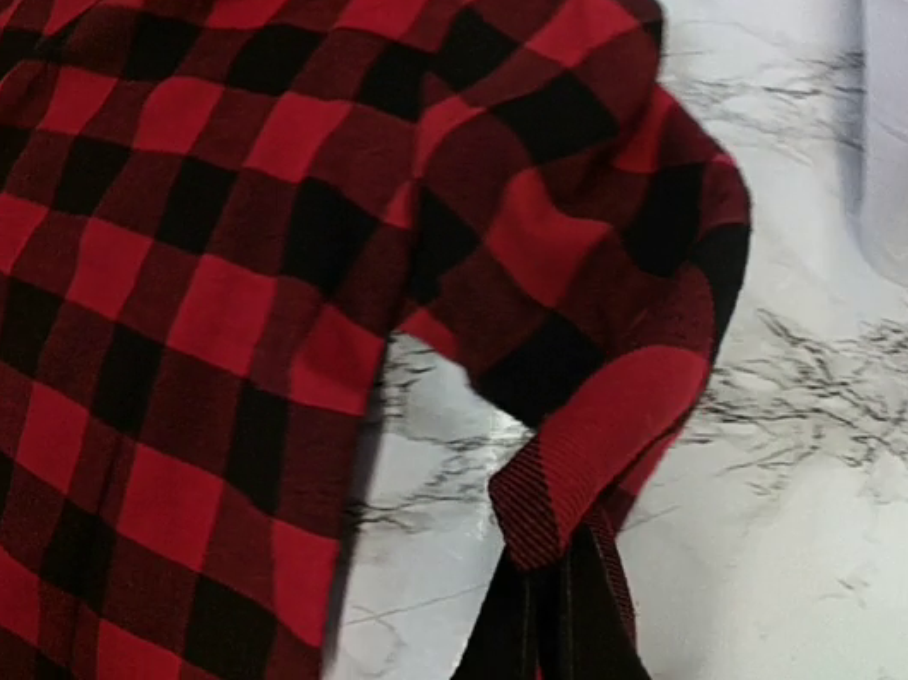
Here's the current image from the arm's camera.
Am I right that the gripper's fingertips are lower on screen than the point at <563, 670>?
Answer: No
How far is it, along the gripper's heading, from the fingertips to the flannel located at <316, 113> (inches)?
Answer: 7.0 inches
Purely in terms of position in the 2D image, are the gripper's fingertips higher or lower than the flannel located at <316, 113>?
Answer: Lower
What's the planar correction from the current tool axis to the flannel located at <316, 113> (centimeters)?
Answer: Left by 8.8 centimeters and up by 4.2 centimeters
